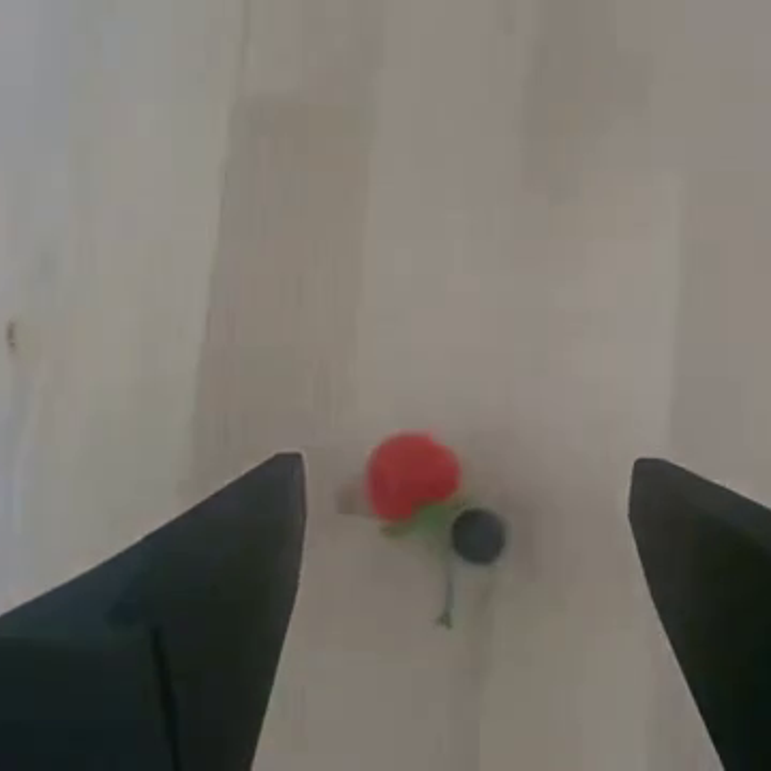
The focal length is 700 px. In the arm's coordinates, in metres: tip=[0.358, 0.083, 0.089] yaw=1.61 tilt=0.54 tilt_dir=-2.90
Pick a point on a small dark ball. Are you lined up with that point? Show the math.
Small dark ball: pixel (480, 527)
Where the gripper would land: (485, 499)
Offset right in the picture: about -0.001 m
Offset up in the picture: about -0.008 m
Picture right, in the arm's axes = (cos(yaw), sin(yaw)) = (cos(1.61), sin(1.61)) = (-0.039, 0.999)
Picture up, in the arm's axes = (-sin(yaw), cos(yaw)) = (-0.999, -0.039)
Move = offset right * picture right + offset up * picture up = -0.001 * (-0.039, 0.999) + (-0.008) * (-0.999, -0.039) = (0.008, -0.001) m
Target = tip + move = (0.358, 0.083) + (0.008, -0.001) = (0.366, 0.082) m
Distance to move = sqrt(0.008^2 + (-0.001)^2) = 0.008 m
Lined up (within 0.02 m)? 0.008 < 0.02, so yes
